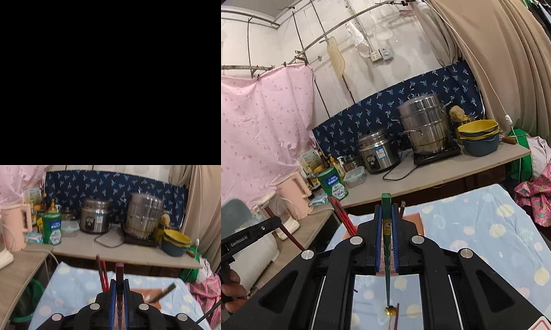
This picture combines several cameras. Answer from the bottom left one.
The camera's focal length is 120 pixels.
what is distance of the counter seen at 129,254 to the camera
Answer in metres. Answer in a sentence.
I'd say 0.775 m.
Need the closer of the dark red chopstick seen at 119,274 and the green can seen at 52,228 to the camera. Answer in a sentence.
The nearer one is the dark red chopstick.
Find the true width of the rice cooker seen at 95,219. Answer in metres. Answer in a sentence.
My estimate is 0.219 m.
